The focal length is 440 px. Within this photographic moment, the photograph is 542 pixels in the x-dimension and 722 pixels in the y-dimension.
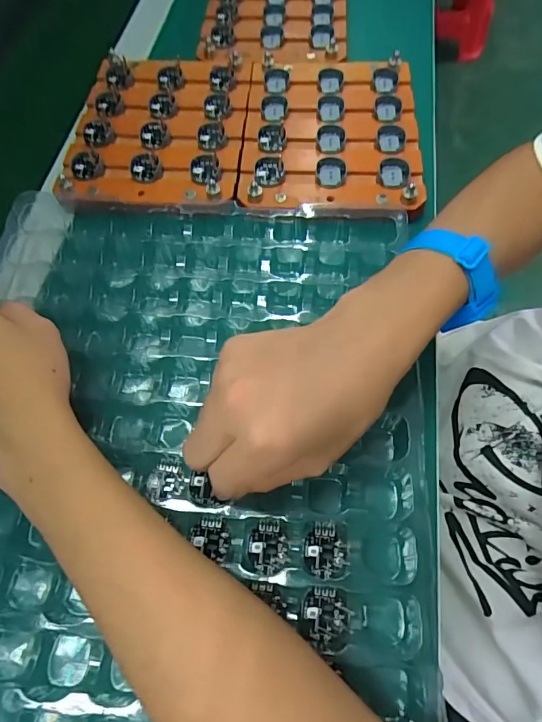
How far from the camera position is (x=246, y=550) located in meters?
0.247

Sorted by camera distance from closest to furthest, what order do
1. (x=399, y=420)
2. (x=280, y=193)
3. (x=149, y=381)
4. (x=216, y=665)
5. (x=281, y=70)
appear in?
(x=216, y=665) → (x=399, y=420) → (x=149, y=381) → (x=280, y=193) → (x=281, y=70)

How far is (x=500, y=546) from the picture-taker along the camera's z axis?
0.367 metres

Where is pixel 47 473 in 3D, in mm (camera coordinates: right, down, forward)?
(-103, 52, 205)

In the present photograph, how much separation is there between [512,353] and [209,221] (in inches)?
11.44

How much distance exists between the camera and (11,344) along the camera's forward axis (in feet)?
0.805

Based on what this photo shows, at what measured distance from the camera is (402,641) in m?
0.226

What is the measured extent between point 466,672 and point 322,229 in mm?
358

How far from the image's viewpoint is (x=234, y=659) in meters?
0.166

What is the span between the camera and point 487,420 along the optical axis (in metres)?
0.400

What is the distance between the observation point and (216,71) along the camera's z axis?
1.347ft

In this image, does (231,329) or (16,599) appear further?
(231,329)

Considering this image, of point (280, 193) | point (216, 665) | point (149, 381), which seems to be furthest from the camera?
point (280, 193)

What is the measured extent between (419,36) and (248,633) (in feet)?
3.041

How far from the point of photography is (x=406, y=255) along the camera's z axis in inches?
10.11

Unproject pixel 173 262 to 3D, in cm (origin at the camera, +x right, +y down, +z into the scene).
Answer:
(-7.4, -7.5, 33.7)

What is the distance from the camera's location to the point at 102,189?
356mm

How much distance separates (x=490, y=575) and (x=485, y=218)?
267 mm

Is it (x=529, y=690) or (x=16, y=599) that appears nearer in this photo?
(x=16, y=599)

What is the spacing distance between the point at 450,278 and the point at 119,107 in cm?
34.1

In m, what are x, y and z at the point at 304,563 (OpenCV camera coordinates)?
(0.018, 0.111, 0.243)

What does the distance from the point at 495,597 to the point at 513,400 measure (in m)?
0.162

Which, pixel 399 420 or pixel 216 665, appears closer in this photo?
pixel 216 665
